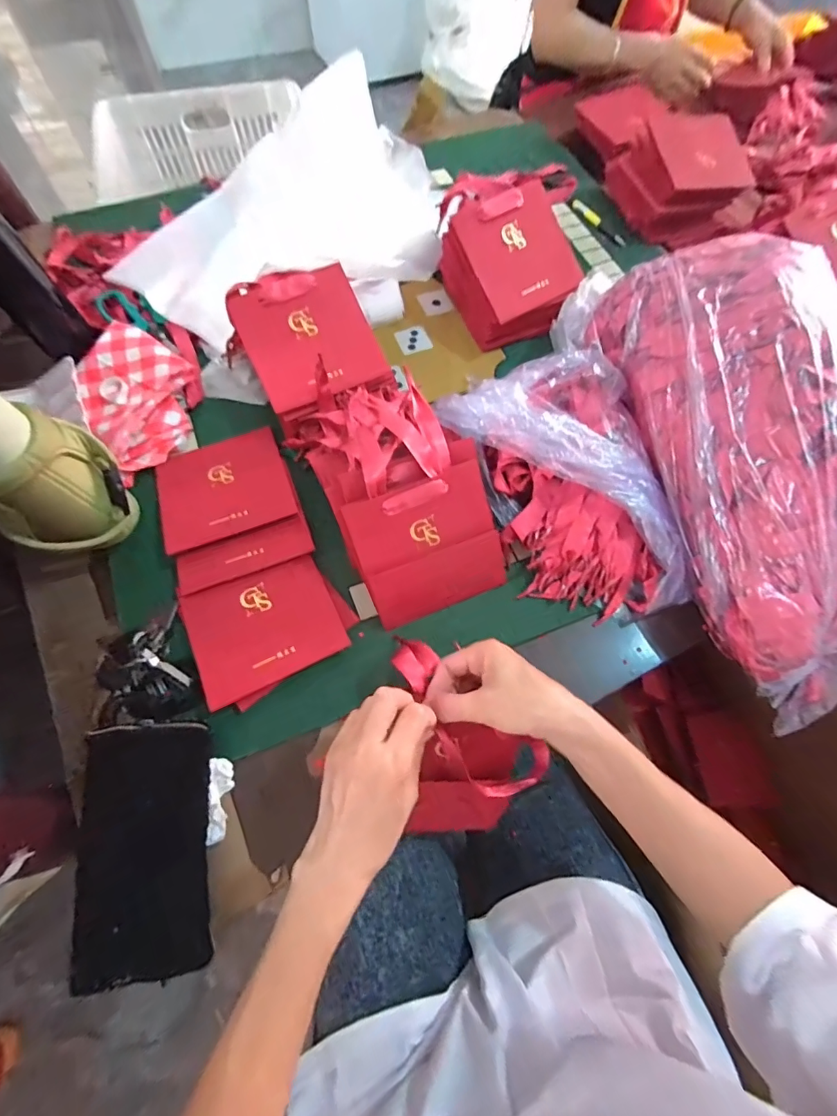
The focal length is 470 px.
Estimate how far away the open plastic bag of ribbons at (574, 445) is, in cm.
49.3
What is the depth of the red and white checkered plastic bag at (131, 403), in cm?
57.1
